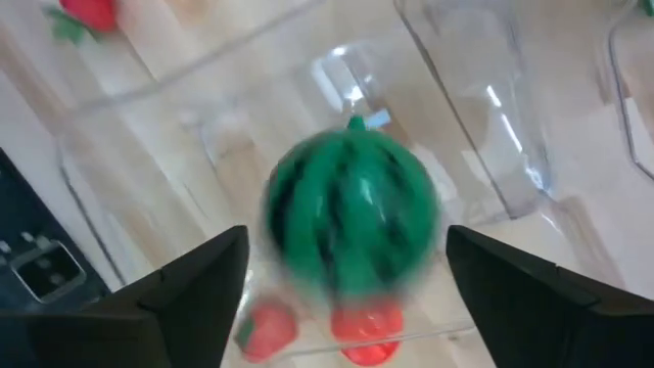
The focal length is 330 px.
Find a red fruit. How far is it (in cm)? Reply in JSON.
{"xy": [269, 327], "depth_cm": 26.8}
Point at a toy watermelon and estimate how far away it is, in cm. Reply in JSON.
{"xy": [351, 199], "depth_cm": 12.8}
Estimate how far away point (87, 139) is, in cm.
28.9
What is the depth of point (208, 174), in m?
0.271
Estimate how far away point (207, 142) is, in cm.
26.2
